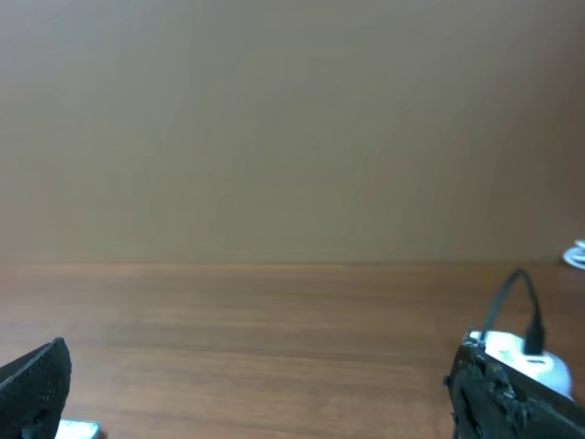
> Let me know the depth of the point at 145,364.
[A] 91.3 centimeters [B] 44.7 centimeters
B
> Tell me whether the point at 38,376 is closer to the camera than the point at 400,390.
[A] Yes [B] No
A
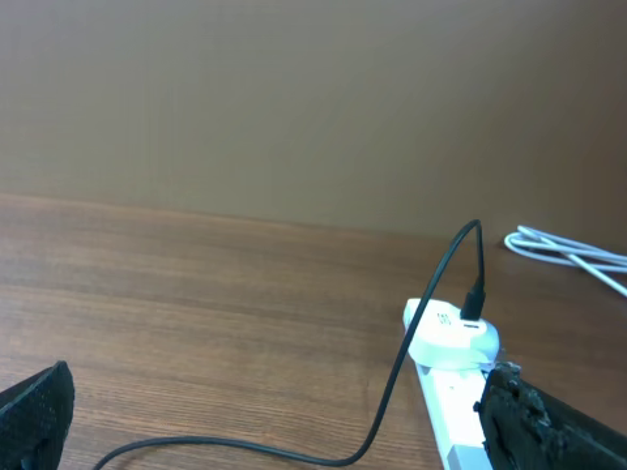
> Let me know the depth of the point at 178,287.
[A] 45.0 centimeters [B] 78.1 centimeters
A
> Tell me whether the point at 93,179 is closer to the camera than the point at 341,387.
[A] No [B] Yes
A
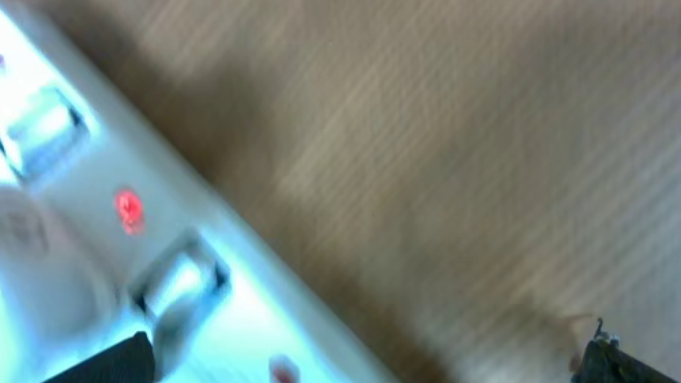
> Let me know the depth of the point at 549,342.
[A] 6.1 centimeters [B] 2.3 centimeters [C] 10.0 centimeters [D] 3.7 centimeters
C
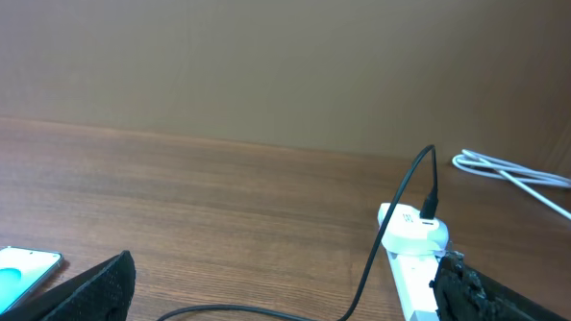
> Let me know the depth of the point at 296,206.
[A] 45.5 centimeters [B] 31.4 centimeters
A
